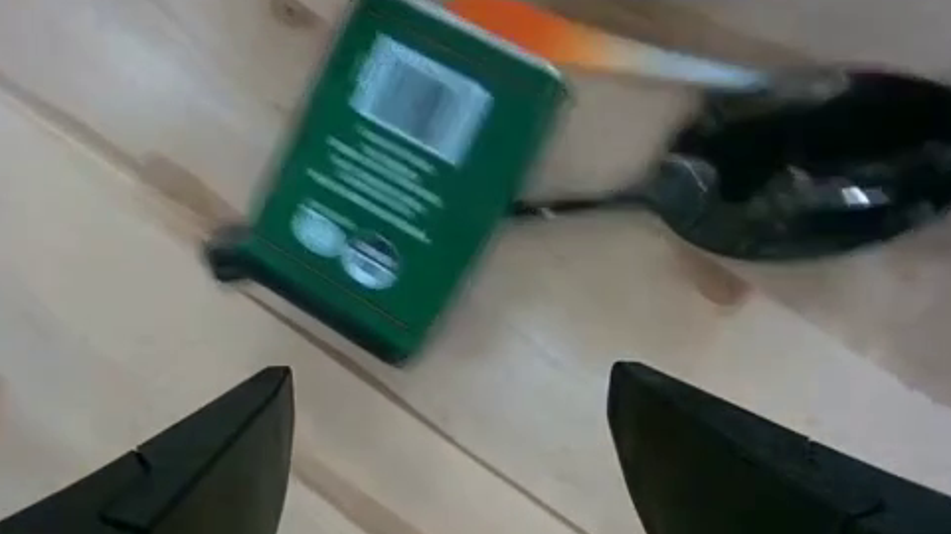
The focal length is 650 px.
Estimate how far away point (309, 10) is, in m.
0.19
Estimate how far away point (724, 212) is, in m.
0.15
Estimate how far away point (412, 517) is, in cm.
20.7
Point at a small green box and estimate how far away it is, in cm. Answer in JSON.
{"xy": [422, 129], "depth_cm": 15.7}
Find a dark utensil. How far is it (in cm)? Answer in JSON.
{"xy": [817, 163], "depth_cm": 14.3}
